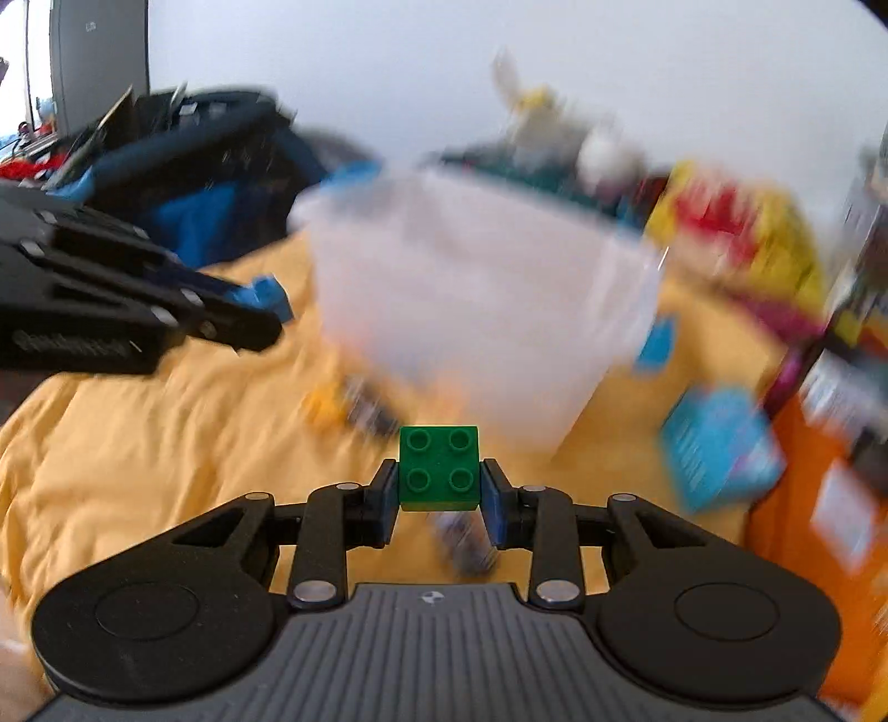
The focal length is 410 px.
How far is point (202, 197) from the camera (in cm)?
61.8
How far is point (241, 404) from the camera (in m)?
0.321
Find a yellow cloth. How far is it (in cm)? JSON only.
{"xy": [106, 462], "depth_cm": 25.3}
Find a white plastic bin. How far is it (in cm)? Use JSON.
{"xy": [498, 291], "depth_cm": 23.3}
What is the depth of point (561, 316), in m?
0.223
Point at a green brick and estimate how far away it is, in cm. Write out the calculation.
Position in the image: (439, 462)
Endpoints: (439, 426), (439, 510)
Size in pixels = 510 - 426 = 84 px
True size ≈ 2.9 cm
Depth = focal length × true size / size in pixels = 410 × 2.9 / 84 = 14.2 cm
